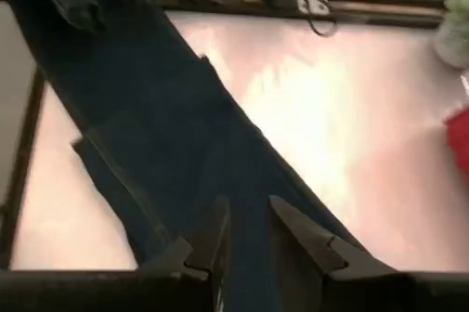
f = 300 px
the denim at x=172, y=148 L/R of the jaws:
left
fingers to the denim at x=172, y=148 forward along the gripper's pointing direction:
282 millimetres
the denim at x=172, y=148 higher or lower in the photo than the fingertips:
higher
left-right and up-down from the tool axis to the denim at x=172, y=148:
74 millimetres to the left, 71 millimetres down
